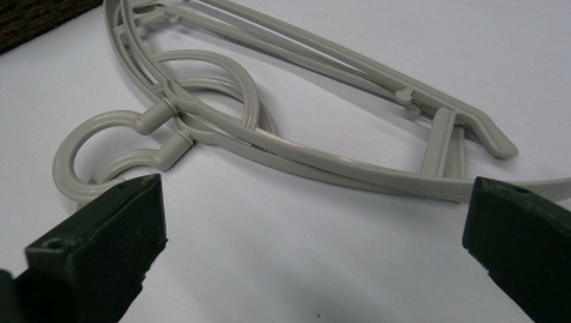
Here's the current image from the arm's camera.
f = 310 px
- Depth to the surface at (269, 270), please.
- 15.1 centimetres
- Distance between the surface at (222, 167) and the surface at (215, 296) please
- 7.7 centimetres
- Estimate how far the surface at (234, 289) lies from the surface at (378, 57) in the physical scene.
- 19.7 centimetres
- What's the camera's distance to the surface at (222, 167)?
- 19.2 centimetres
